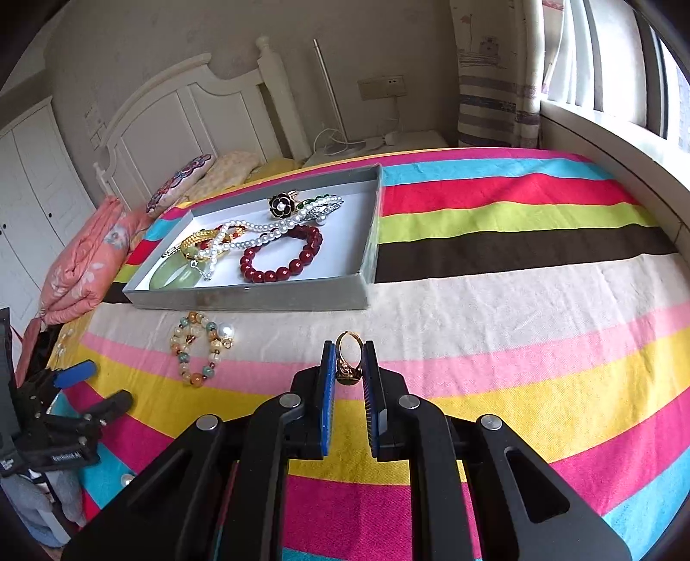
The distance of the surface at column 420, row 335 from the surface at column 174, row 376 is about 0.188 meters.
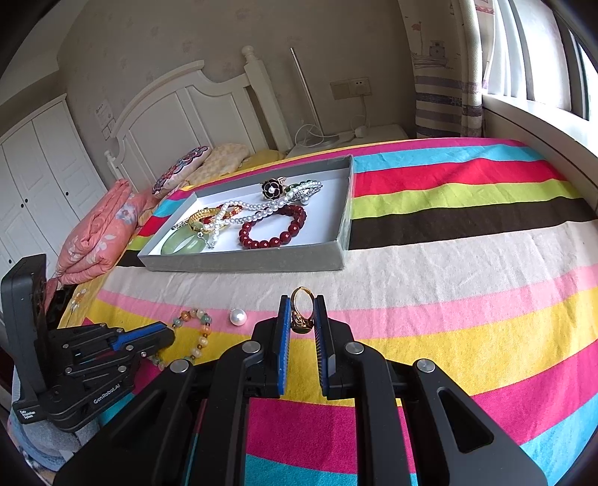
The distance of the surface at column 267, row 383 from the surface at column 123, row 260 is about 0.469 meters.
